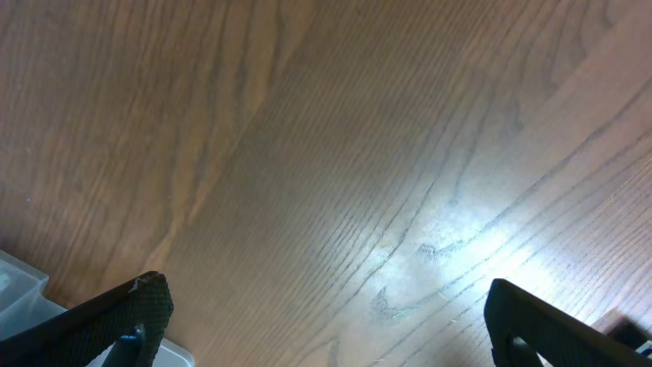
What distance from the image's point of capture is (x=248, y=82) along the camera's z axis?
25.6cm

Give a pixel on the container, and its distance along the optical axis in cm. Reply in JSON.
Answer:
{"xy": [15, 275], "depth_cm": 31.4}

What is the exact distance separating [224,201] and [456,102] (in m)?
0.207

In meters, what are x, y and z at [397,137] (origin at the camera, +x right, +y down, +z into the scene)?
(0.060, -0.036, 0.264)

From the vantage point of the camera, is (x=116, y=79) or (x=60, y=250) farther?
(x=60, y=250)

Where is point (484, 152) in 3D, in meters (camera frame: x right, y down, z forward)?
(0.129, -0.024, 0.264)

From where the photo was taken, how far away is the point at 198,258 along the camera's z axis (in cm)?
30.8

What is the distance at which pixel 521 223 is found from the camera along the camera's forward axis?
28.1 cm

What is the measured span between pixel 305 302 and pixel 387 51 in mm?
233

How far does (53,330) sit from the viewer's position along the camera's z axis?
66 millimetres

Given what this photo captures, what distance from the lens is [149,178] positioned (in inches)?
11.28

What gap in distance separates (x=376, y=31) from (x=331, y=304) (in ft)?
0.791

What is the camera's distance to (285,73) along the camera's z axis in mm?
253

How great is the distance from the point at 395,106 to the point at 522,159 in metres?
0.112

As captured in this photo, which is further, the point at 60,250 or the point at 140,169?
the point at 60,250

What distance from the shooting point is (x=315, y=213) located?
0.287m

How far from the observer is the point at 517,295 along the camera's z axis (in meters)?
0.077

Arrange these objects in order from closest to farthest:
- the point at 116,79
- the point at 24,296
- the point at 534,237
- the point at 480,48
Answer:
the point at 480,48 → the point at 116,79 → the point at 534,237 → the point at 24,296
